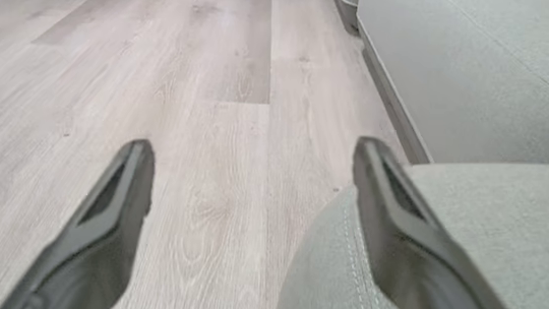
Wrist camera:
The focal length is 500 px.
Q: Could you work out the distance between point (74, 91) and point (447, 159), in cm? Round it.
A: roughly 87 cm
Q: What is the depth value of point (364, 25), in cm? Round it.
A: roughly 142 cm
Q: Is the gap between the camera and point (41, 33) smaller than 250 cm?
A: yes
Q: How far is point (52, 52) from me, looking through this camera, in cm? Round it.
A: roughly 142 cm
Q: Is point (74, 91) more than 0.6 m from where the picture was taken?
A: yes
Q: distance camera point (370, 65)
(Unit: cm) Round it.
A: roughly 148 cm
